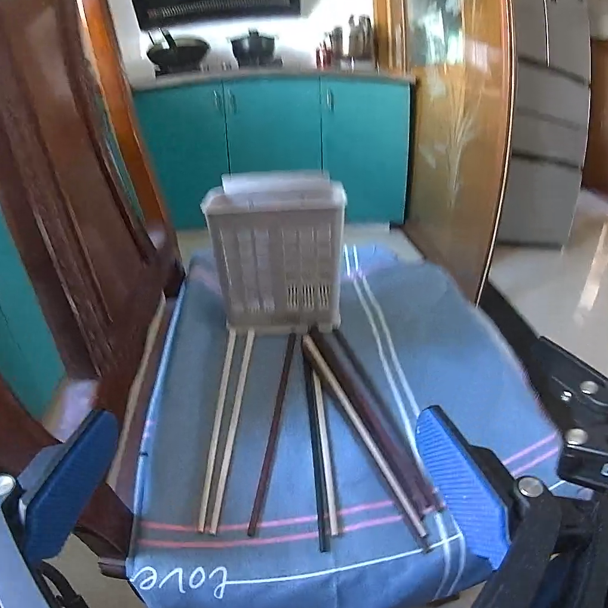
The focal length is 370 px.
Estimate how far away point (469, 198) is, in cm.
112.3
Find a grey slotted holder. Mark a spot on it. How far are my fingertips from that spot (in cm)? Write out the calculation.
Where the fingertips would meet: at (266, 404), depth ~ 13.1 cm
Grey slotted holder: at (275, 251), depth ~ 40.8 cm
Ahead = object depth - fingertip depth = 40.8 - 13.1 = 27.7 cm
Right of the fingertips ~ 1.0 cm
Down from the fingertips ~ -9.9 cm
Straight-line distance = sqrt(ahead**2 + right**2 + down**2) = sqrt(27.7**2 + 1.0**2 + (-9.9)**2) = 29.4 cm
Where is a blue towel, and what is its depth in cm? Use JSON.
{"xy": [430, 341], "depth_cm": 42.9}
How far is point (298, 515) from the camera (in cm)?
26.5
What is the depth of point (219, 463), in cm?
31.1
